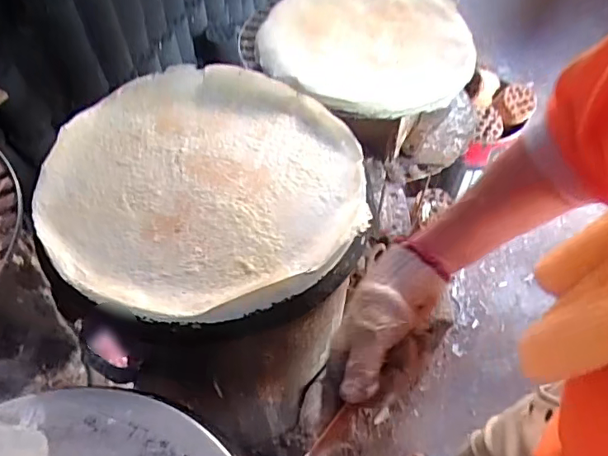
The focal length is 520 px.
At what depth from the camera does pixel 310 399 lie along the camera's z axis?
0.92 meters

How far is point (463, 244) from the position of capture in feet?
1.42

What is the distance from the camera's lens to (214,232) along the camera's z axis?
566 mm

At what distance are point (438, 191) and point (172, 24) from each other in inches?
39.12

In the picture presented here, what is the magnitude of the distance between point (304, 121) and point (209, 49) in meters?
1.23

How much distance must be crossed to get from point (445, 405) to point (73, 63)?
1284 mm

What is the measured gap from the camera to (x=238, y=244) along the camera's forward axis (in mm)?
559

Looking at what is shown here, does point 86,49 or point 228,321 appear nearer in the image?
point 228,321

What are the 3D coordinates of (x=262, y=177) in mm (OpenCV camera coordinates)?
(-48, -60, 616)

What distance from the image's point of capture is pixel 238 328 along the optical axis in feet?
1.74

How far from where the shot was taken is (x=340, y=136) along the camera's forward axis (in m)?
0.65

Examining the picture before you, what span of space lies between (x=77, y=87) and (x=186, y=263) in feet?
3.60

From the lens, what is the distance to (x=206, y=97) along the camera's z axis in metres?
0.70

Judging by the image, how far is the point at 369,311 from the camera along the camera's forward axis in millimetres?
418

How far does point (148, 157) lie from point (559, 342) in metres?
0.51

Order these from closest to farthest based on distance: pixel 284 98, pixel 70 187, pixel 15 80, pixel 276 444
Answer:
pixel 70 187
pixel 284 98
pixel 276 444
pixel 15 80

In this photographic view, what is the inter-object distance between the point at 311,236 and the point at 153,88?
32.5cm

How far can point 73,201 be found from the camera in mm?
576

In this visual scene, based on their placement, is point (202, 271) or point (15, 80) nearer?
point (202, 271)

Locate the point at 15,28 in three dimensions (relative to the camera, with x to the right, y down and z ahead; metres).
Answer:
(-0.708, -0.488, 1.288)

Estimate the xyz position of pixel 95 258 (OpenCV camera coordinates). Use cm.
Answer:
(-21.5, 3.2, 54.0)

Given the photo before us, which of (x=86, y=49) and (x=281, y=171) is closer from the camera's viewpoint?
(x=281, y=171)

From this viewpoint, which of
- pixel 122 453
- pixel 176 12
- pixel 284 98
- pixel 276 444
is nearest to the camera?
pixel 122 453
